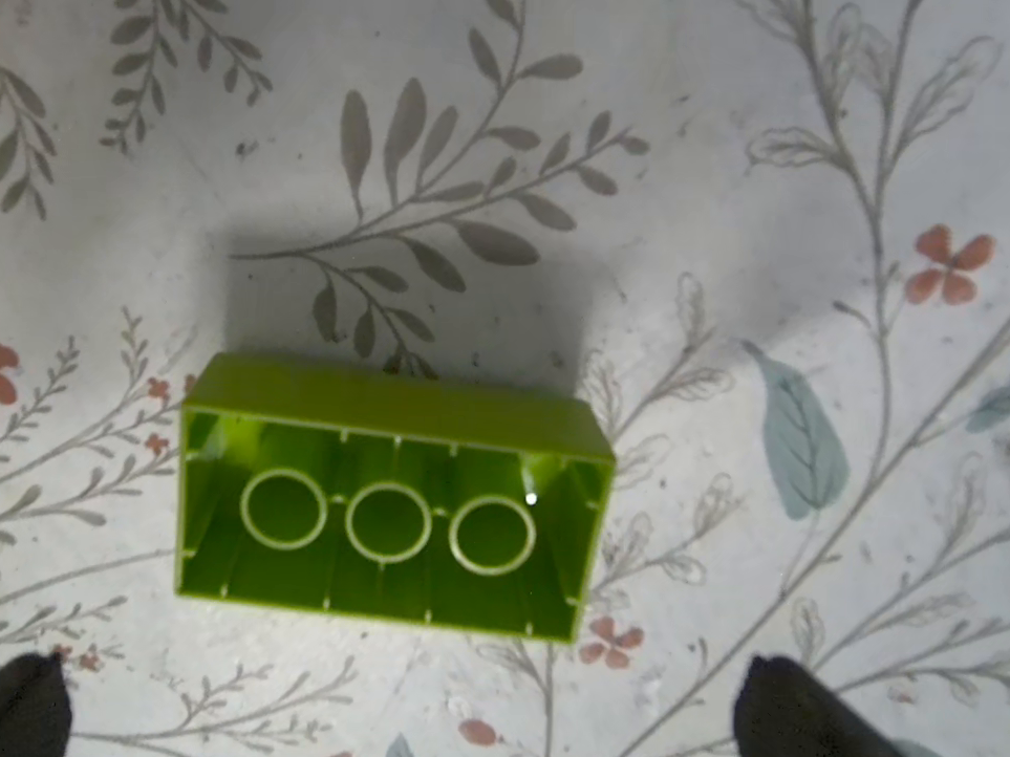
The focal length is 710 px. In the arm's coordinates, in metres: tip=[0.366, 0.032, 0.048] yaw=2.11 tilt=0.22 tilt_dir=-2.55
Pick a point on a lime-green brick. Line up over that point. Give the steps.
Lime-green brick: at (368, 494)
Going straight down, the gripper lands at: (417, 608)
Offset right in the image ≈ -0.008 m
Offset up in the image ≈ 0.018 m
Image right, in the arm's axes = (cos(yaw), sin(yaw)) = (cos(2.11), sin(2.11)) = (-0.513, 0.858)
Image up, in the arm's axes = (-sin(yaw), cos(yaw)) = (-0.858, -0.513)
Move = offset right * image right + offset up * image up = -0.008 * (-0.513, 0.858) + 0.018 * (-0.858, -0.513) = (-0.011, -0.016) m
Target = tip + move = (0.366, 0.032) + (-0.011, -0.016) = (0.355, 0.016) m
Length of the move = sqrt((-0.011)^2 + (-0.016)^2) = 0.019 m
Lined up before moving (within 0.02 m)? 0.019 < 0.02, so yes
